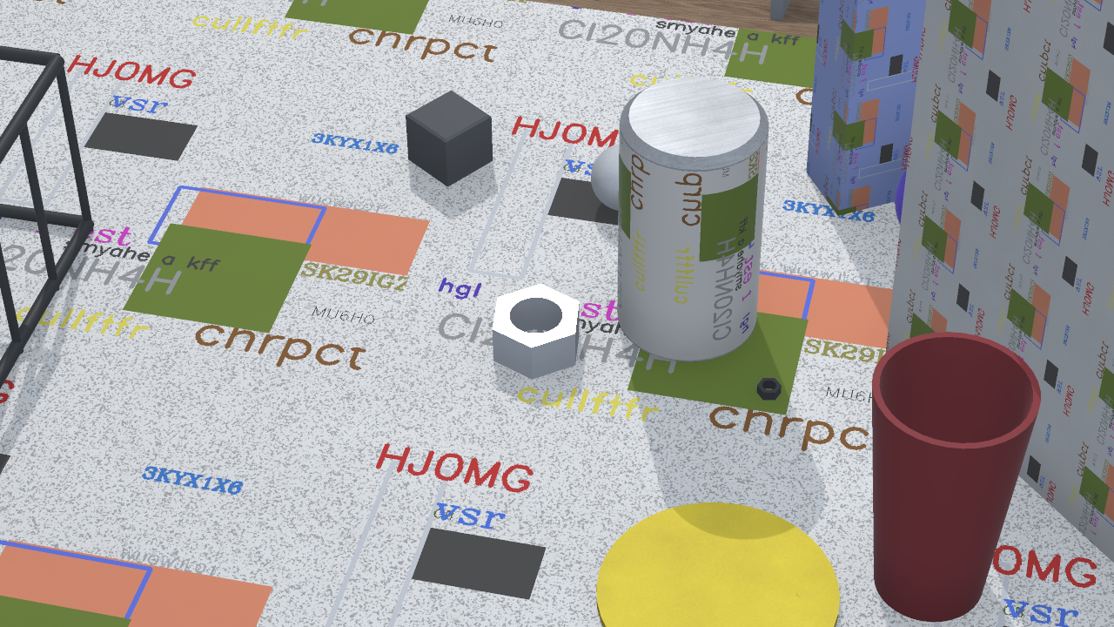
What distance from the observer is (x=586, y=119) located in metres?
1.248

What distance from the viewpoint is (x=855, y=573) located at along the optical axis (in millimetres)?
1013

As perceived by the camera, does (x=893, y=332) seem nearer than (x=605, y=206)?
Yes

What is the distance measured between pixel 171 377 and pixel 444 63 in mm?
272

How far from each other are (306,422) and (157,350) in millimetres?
89

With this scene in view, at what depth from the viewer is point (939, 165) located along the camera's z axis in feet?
3.333

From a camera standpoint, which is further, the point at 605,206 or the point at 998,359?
the point at 605,206

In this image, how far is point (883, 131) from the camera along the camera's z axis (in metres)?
1.161

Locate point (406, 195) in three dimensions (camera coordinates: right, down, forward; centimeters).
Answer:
(-7.6, -6.0, 120.3)

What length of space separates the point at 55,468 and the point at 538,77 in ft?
1.181

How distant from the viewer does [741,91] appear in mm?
1063

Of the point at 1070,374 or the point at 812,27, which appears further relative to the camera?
the point at 812,27

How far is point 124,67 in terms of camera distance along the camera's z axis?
128.6cm

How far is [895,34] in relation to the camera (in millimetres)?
1122

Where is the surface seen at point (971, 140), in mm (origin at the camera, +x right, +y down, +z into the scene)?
(172, -72, 989)

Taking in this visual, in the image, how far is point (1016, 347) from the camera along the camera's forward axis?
1.017 m

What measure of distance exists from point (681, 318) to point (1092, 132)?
0.237 metres

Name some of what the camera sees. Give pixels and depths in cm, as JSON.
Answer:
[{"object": "can", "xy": [690, 218], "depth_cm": 104.7}, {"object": "nut", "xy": [533, 316], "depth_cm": 112.2}]
